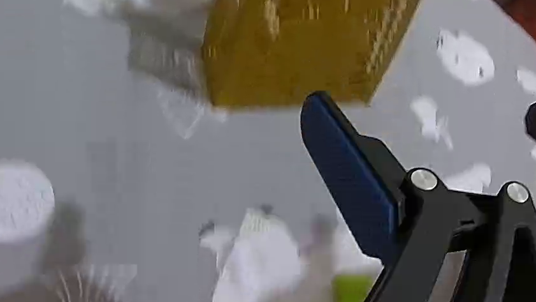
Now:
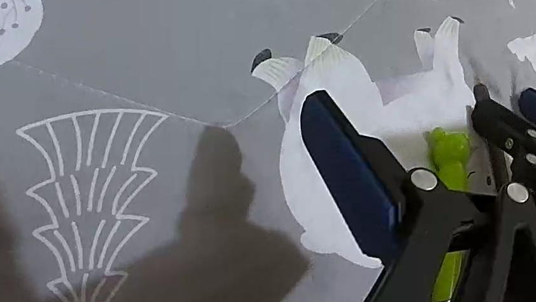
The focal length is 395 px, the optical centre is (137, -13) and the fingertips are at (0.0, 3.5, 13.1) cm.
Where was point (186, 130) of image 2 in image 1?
[151, 279]
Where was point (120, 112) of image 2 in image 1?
[108, 265]
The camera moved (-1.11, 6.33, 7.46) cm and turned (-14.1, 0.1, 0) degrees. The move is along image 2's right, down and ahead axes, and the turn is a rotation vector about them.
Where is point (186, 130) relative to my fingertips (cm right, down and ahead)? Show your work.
Match in image 1: (151, 279)
Lens distortion: large, but it has little effect on this depth
Without the rotation = (151, 279) rotated by (14.1, -0.1, 0) degrees = (149, 150)
Disparity in x = 149 - 186 = -37 px
Pixels from centre = 149 - 137 = 12 px
Depth = (focal length × move right - pixels from centre × move ahead) / disparity = (395 × (-1.11) - 12 × 7.46) / (-37) = (-438.45 - 89.52) / (-37) = -527.97 / (-37) = 14.3 cm
Right of the camera ≈ 1.9 cm
Down from the camera ≈ 5.5 cm
From the fingertips = (right, down, depth) - fingertips = (1.9, 5.5, 14.3) - (0.0, 3.5, 13.1) = (1.9, 2.0, 1.2) cm
Would the fingertips close on that exact spot? no
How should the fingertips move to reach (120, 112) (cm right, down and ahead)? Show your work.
Match in image 1: (108, 265)
Lens distortion: too large to triangulate
Estimated depth ≈ 14.0 cm
Right of the camera ≈ -0.6 cm
Down from the camera ≈ 4.6 cm
From the fingertips = (right, down, depth) - fingertips = (-0.6, 4.6, 14.0) - (0.0, 3.5, 13.1) = (-0.6, 1.1, 0.9) cm
Would the fingertips close on that exact spot? maybe
